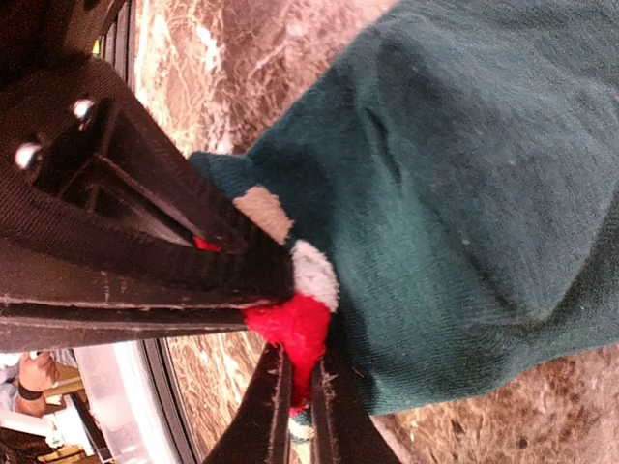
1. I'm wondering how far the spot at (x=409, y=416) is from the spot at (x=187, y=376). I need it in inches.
5.0 in
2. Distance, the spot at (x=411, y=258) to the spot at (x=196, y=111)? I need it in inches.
4.1 in
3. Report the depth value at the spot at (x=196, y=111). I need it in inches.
5.0 in
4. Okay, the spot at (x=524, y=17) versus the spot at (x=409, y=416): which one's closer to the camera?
the spot at (x=524, y=17)
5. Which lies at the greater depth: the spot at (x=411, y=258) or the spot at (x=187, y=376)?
the spot at (x=187, y=376)
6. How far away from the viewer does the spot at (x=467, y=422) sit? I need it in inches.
2.5 in
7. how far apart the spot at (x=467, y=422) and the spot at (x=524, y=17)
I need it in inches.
3.6 in
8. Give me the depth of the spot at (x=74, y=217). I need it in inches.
1.7 in
